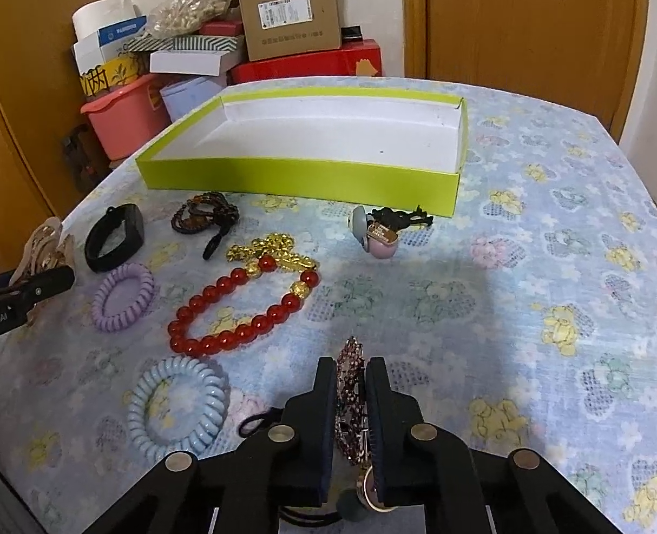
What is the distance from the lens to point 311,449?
0.073 m

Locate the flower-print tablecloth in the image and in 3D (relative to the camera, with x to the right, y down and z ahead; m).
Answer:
[539,257], at (0.124, -0.007, 0.169)

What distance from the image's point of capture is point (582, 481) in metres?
0.084

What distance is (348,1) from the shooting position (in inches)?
29.07

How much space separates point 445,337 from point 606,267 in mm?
127

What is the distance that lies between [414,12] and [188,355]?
3.349 ft

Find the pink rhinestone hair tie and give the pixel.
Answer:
(350, 398)

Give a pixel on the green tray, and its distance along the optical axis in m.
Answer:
(295,181), 0.220 m

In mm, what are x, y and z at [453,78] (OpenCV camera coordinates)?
(375, -591, 861)

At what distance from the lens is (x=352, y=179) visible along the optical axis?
20.2 cm

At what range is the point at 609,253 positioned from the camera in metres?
0.163

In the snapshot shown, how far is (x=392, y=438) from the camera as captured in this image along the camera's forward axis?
2.97 inches

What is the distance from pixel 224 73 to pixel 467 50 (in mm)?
699

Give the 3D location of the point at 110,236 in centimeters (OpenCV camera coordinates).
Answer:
(-18.8, -2.9, 24.2)

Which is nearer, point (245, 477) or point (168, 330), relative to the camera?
point (245, 477)

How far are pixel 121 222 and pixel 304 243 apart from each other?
7.06 inches

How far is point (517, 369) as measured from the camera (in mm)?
127

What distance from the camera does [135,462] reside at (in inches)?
4.58

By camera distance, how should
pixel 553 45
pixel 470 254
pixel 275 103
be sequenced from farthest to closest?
pixel 553 45, pixel 275 103, pixel 470 254
